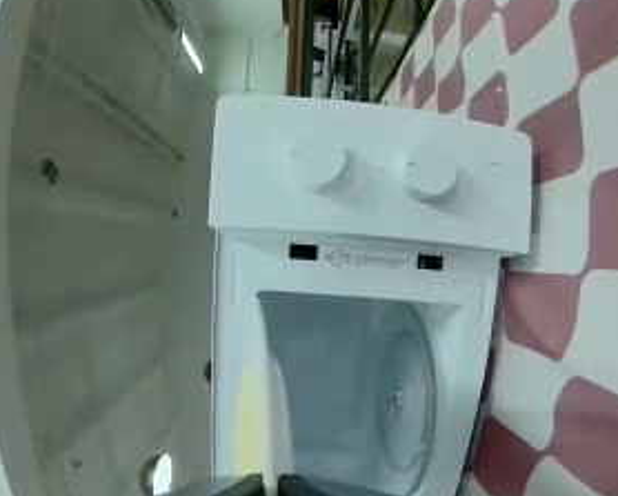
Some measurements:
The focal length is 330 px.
lens-to-point at [154, 372] distance: 5.0 meters
the point at [187, 196] distance from viewpoint: 5.7 meters
true distance the point at [98, 34] to the point at [454, 54]: 4.4 meters
the point at [196, 214] distance from viewpoint: 5.7 meters
